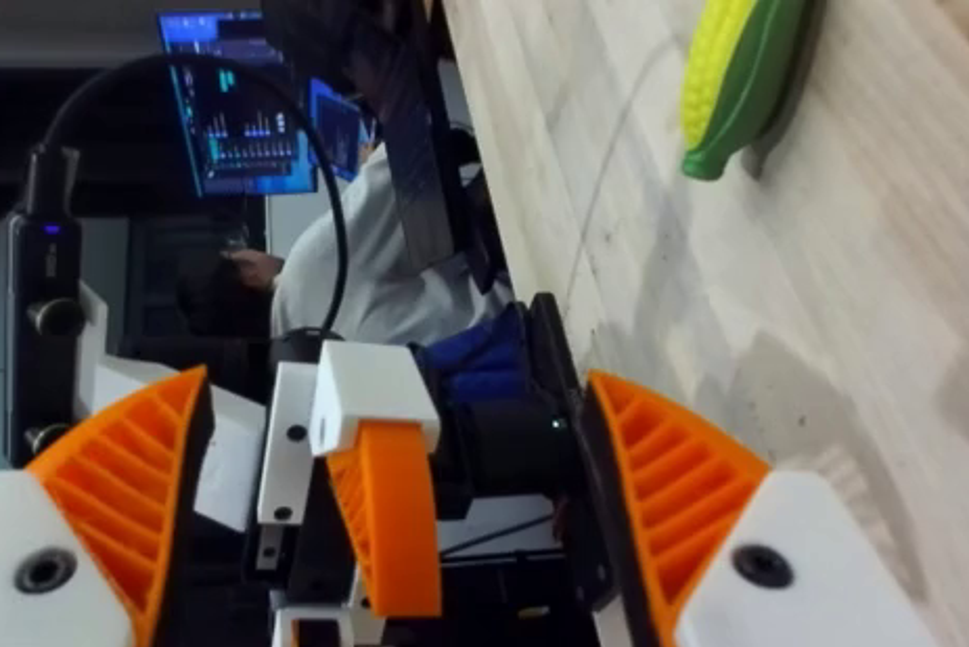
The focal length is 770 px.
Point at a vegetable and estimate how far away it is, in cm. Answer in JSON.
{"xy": [741, 74], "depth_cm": 25.7}
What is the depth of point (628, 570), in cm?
11.2
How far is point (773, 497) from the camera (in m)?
0.112
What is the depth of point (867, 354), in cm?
24.1
